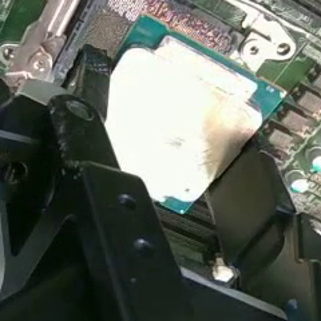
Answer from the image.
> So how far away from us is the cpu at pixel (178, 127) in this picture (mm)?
144 mm from the camera.
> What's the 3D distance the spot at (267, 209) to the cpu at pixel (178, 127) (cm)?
Roughly 3.3 cm.
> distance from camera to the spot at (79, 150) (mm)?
It's 97 mm away.
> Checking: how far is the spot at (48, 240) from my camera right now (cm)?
Depth: 9.3 cm.
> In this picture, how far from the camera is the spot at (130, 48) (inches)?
It's 5.2 in away.
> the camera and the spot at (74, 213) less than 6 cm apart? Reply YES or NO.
NO
